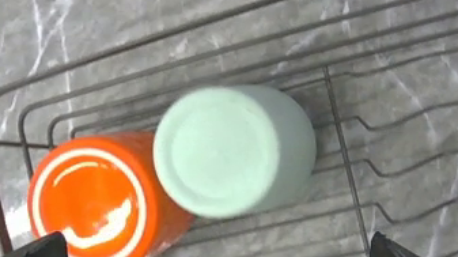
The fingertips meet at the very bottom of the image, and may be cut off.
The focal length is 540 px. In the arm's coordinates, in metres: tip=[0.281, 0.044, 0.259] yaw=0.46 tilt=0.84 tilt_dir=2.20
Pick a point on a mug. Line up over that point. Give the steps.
Mug: at (98, 204)
Where the gripper would land: (271, 208)
Gap right in the image ≈ -0.101 m
Gap up in the image ≈ -0.001 m
Image right, in the arm's axes = (cos(yaw), sin(yaw)) = (cos(0.46), sin(0.46)) = (0.896, 0.444)
Image up, in the arm's axes = (-sin(yaw), cos(yaw)) = (-0.444, 0.896)
Move = gap right × image right + gap up × image up = -0.101 × (0.896, 0.444) + (-0.001) × (-0.444, 0.896) = (-0.090, -0.046) m
Target = tip + move = (0.281, 0.044) + (-0.090, -0.046) = (0.191, -0.002) m
Distance to move = √((-0.090)² + (-0.046)²) = 0.101 m
Lined up before moving (within 0.02 m)? 0.101 ≥ 0.02, so no
